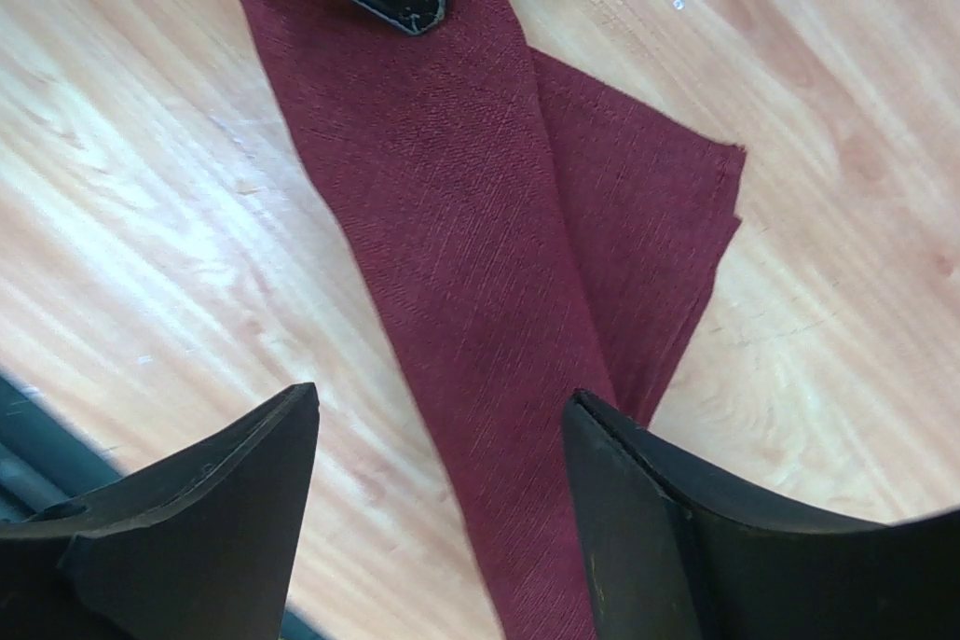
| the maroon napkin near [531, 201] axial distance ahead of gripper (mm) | 70 |
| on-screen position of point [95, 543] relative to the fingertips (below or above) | below |
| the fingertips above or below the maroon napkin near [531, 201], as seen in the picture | below |
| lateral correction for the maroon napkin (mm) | right 30 |
